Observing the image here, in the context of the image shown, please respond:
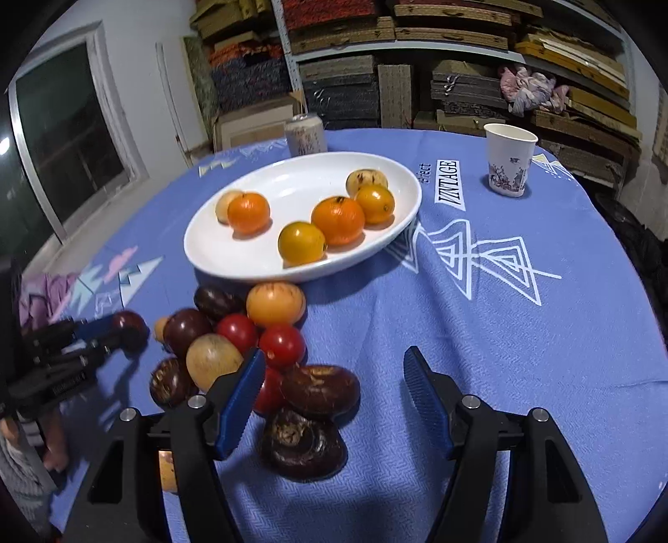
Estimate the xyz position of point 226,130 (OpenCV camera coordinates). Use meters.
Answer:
(-0.669, -0.949, 1.272)

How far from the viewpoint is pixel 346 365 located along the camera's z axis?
15.8 centimetres

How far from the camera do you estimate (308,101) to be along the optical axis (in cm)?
114.4

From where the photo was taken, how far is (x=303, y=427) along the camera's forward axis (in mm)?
116

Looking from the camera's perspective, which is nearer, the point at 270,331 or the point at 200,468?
the point at 200,468

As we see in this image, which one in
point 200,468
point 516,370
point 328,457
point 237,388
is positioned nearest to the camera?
point 200,468

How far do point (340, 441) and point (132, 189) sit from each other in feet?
5.053

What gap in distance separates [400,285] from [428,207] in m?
0.123

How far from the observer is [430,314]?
168 mm

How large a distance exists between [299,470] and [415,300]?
0.444 feet

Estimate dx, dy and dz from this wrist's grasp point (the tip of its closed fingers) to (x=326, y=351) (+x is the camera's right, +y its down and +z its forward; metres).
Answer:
(-0.007, 0.008, 0.038)

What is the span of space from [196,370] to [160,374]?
4.6 centimetres

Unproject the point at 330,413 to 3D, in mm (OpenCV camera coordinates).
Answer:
(-2, 61, 113)

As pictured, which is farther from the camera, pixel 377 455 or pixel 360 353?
pixel 360 353

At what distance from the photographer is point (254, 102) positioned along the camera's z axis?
4.072 ft

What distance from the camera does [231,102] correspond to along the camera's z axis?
4.161ft

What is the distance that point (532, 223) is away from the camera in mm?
221

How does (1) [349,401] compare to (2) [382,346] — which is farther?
(2) [382,346]

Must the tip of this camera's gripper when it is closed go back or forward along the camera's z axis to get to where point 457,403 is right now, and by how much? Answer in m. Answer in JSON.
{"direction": "back", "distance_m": 0.057}

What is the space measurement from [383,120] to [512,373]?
1.359 metres

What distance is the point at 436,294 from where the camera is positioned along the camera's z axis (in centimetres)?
16.8

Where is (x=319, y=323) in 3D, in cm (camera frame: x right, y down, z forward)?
(-1.1, 2.7, 18.3)

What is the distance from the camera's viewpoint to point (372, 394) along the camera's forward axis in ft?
0.455

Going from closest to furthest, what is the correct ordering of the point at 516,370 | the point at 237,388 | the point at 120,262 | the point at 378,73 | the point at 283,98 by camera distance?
the point at 237,388
the point at 516,370
the point at 120,262
the point at 378,73
the point at 283,98

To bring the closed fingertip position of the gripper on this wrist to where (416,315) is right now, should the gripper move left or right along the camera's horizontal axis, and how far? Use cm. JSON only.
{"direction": "right", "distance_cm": 5.5}

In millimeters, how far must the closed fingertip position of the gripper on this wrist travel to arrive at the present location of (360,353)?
36

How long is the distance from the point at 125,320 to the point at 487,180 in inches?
18.23
